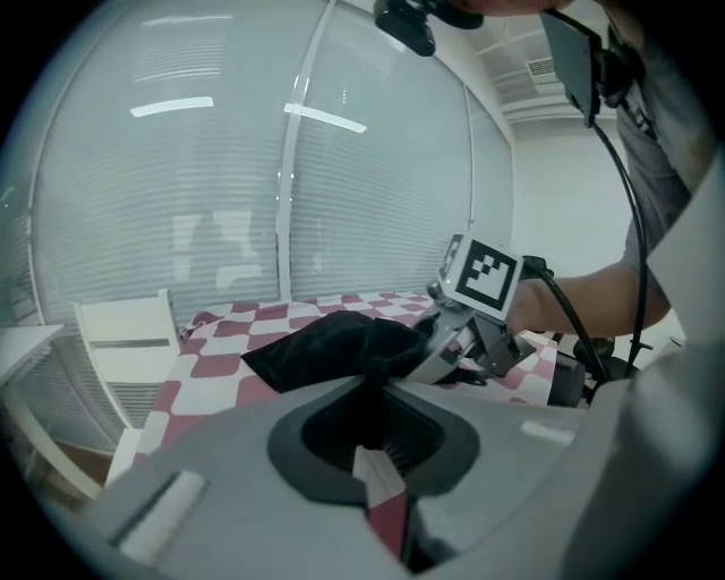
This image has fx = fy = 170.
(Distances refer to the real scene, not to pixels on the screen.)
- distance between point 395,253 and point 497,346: 0.63 m.
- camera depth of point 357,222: 0.61 m.
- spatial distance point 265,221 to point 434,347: 0.54 m.
